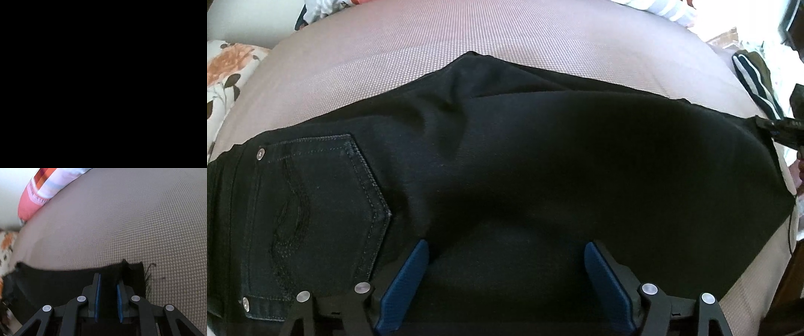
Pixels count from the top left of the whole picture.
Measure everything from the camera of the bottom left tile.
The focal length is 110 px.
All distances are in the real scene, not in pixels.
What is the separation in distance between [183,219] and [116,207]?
0.114 m

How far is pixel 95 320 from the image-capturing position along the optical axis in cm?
6.9

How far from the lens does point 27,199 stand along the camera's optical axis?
0.464 m

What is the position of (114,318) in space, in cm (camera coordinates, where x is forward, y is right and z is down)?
(11.6, 1.2, 7.8)

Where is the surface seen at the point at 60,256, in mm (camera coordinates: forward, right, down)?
(234, -93, 10)

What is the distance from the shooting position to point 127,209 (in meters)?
0.170

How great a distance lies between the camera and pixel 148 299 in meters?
0.108

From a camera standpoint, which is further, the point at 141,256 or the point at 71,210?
the point at 71,210

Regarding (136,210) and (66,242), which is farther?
(66,242)

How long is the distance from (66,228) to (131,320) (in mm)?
244

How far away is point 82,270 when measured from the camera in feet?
0.593

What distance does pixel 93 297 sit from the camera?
86 mm

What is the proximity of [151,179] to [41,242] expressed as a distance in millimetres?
352

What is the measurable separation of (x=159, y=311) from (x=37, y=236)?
1.472ft

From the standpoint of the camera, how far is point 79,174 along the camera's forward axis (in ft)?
1.136

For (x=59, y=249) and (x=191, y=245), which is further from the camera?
(x=59, y=249)

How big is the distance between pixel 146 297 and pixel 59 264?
18.2cm

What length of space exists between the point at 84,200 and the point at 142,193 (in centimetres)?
15.5

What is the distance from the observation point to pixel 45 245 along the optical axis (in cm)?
30.5

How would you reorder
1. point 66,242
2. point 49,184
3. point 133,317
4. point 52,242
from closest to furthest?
point 133,317 < point 66,242 < point 52,242 < point 49,184

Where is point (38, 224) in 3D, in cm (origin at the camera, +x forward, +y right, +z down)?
(43.6, -29.1, -12.1)

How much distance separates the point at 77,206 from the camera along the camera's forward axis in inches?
10.55

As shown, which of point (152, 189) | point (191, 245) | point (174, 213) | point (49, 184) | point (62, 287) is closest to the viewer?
point (191, 245)
